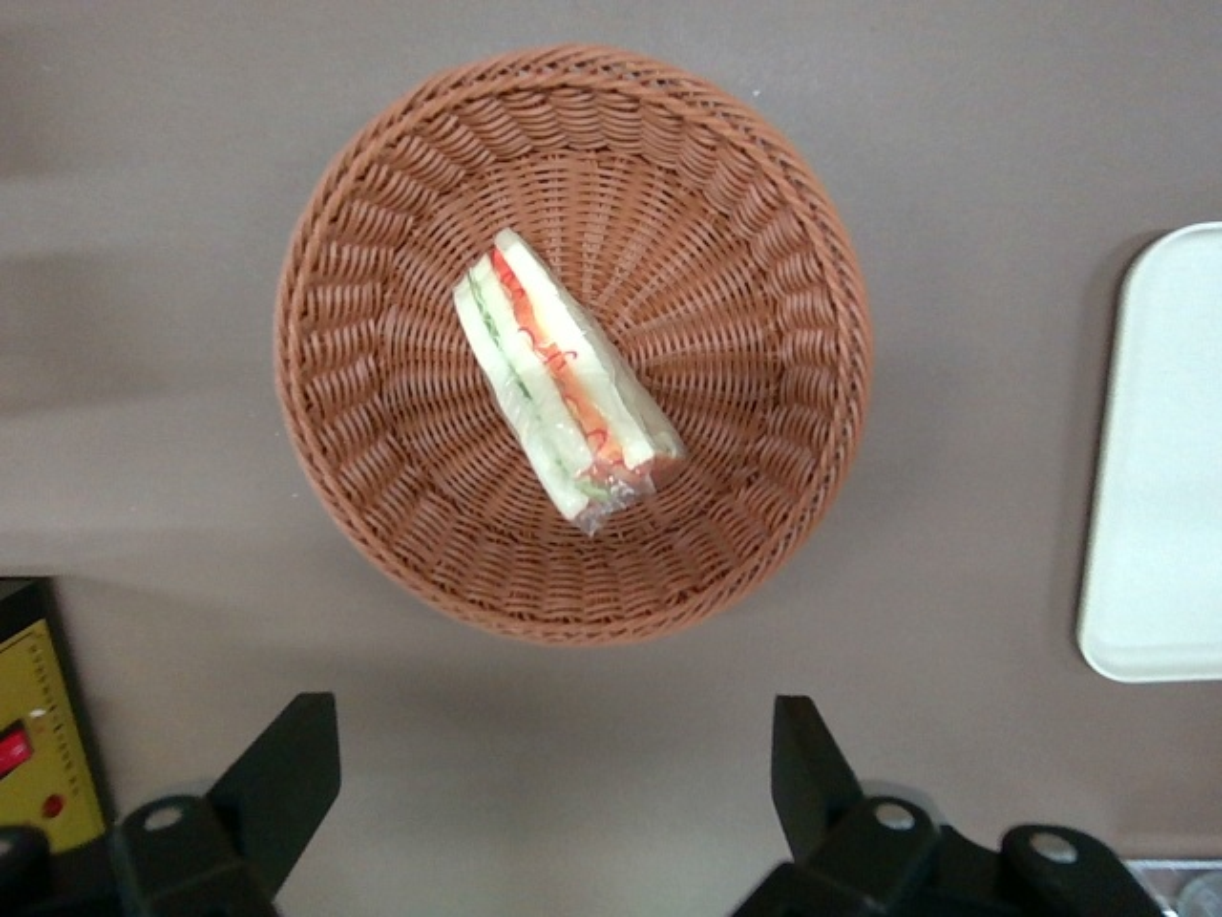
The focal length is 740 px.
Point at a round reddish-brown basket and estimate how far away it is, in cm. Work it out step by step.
Location: (363, 230)
Opposite edges: (572, 48), (572, 644)
Size in pixels = 644 - 48 = 596 px
Actual size ≈ 29.1 cm
Distance from the camera = focal length · actual size / size in pixels = 740 · 29.1 / 596 = 36.1 cm
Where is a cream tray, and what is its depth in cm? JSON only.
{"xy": [1161, 480], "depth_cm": 41.8}
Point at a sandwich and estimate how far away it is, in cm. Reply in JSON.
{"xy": [560, 379], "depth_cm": 32.0}
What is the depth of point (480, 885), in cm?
52.9
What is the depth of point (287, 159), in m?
0.389
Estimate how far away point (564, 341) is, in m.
0.326
